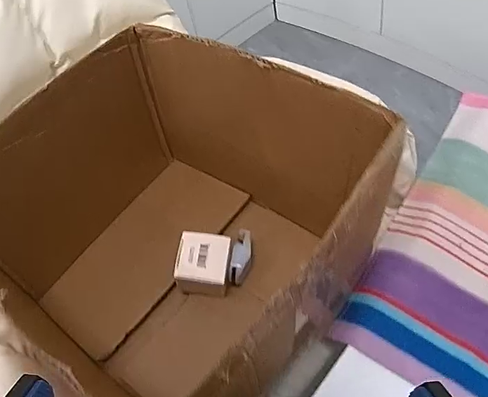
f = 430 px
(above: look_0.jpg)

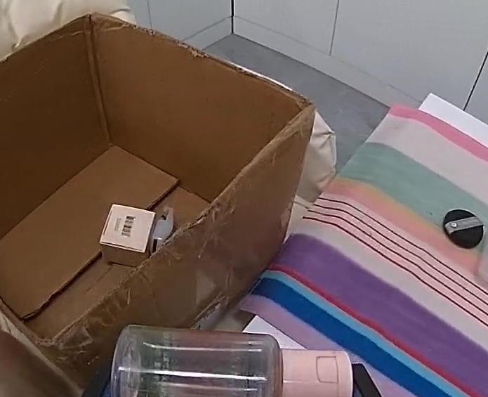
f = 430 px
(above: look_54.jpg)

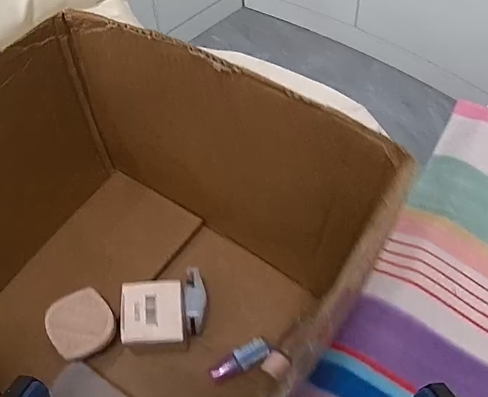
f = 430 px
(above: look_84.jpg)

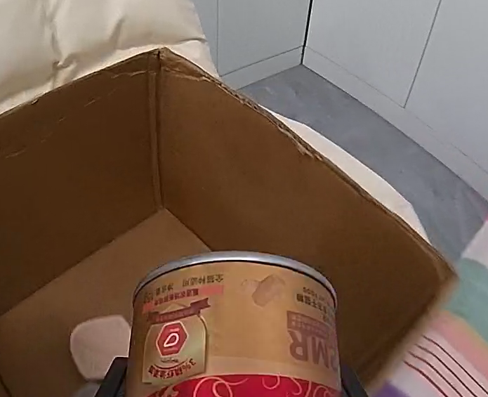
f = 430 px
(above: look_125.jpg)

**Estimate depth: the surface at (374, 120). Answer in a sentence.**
The surface at (374, 120) sits about 1.332 m away.

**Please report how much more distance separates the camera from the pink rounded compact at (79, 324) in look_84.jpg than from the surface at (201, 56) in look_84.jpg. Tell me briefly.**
Around 0.089 m deeper.

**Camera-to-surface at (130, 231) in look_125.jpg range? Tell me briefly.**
Looks like 0.485 m.

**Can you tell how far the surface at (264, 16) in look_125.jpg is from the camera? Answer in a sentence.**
That's 1.254 m.

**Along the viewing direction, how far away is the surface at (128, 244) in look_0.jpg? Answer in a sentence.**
I'd say 0.512 m.

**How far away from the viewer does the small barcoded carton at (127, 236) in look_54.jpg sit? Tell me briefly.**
0.453 m.

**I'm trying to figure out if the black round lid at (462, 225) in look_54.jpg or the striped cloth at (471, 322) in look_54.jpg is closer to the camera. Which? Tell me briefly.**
Closer: the striped cloth

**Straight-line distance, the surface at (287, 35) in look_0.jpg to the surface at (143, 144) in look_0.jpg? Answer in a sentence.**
I get 1.117 m.

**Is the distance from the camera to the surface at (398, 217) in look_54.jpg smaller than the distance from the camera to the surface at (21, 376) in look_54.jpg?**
No

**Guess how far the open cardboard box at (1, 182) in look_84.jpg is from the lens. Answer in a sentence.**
The open cardboard box at (1, 182) in look_84.jpg sits about 0.348 m away.

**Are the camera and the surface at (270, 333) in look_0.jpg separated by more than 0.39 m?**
No

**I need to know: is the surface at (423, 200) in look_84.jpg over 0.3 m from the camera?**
Yes

